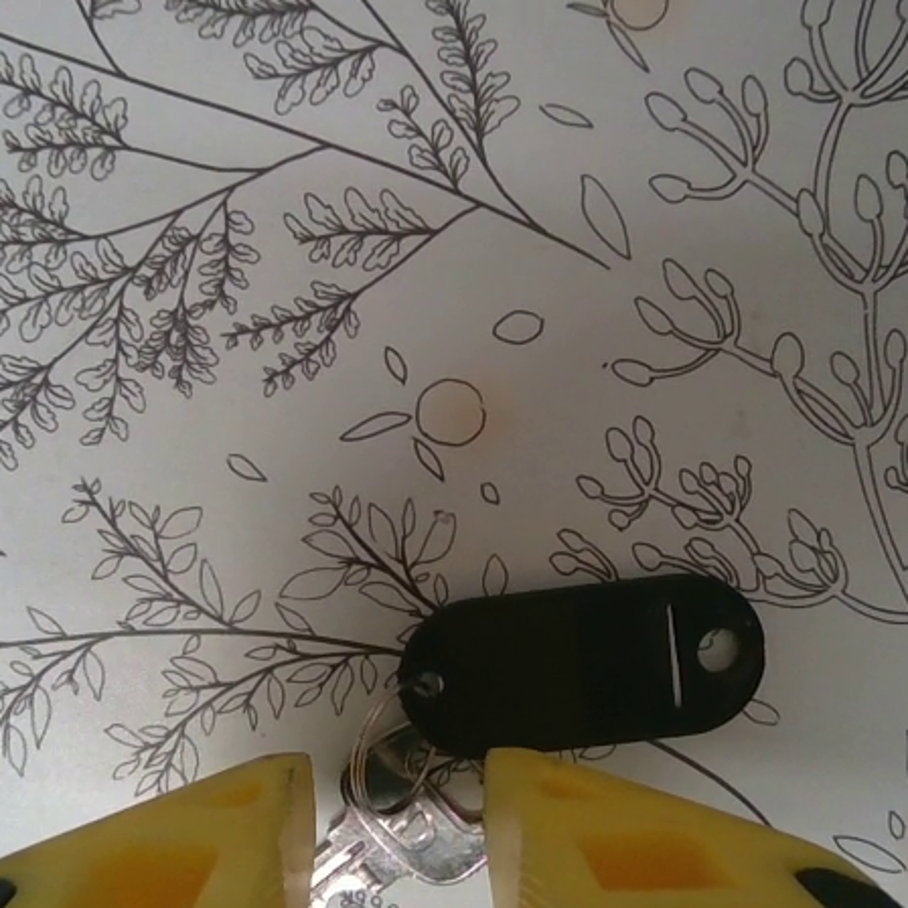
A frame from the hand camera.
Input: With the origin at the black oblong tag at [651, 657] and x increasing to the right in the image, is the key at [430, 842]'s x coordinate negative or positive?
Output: negative
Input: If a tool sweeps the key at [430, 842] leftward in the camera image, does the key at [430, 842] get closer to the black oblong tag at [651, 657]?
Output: no
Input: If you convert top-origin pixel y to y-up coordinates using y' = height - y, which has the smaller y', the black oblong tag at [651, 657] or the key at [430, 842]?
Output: the key
